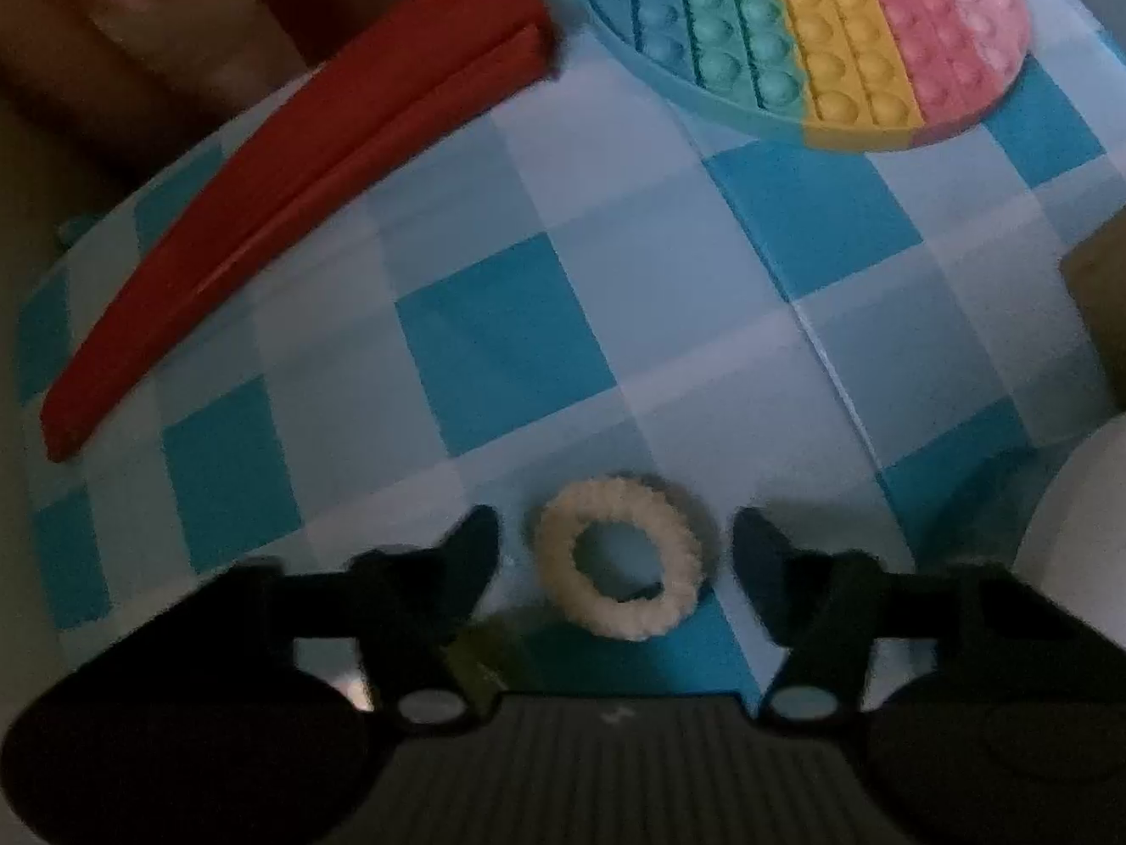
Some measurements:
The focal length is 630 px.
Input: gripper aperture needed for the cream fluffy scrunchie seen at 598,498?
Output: 43 mm
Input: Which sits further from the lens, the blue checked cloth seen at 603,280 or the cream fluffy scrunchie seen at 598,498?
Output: the blue checked cloth
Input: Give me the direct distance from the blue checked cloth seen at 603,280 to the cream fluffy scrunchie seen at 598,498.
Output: 66 mm
